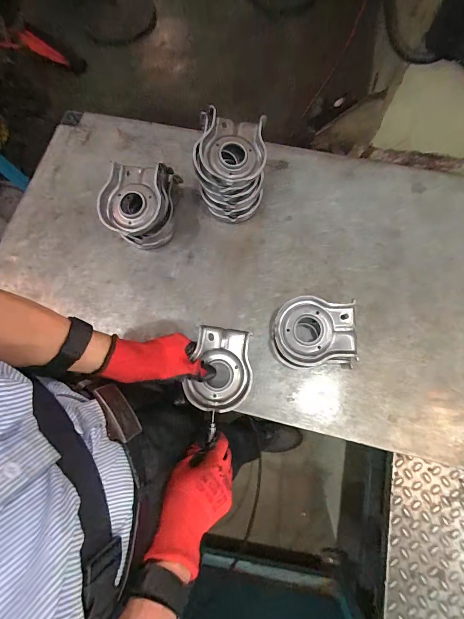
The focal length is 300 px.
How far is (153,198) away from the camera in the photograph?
1.650 feet

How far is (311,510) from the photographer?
109.3 centimetres

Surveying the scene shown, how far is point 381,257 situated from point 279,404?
30.7cm

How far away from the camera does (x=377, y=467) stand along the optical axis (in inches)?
40.58

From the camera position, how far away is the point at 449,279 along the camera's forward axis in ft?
1.57

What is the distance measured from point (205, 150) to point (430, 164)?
1.526 feet

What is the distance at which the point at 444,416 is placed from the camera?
441 mm

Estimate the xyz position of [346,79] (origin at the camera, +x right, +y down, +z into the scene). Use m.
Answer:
(0.440, -0.880, 1.064)

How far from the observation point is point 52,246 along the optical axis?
22.86 inches

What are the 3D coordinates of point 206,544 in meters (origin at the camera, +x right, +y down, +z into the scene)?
(-0.078, 0.777, 1.067)

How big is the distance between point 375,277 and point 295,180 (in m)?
0.24

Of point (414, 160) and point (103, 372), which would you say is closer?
point (103, 372)

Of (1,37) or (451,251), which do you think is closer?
(451,251)

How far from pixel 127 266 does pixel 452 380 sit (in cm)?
57.3

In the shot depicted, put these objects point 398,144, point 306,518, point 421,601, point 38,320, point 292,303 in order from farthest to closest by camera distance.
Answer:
point 306,518, point 421,601, point 398,144, point 292,303, point 38,320

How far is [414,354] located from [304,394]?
0.621 feet

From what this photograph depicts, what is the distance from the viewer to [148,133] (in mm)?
624

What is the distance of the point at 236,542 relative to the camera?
1.07 m

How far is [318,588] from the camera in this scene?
924mm

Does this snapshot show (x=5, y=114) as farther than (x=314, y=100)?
Yes

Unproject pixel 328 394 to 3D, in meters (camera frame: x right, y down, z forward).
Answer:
(0.152, 0.130, 0.469)

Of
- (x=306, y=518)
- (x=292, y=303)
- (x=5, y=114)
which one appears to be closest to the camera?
(x=292, y=303)

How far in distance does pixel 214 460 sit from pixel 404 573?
755mm
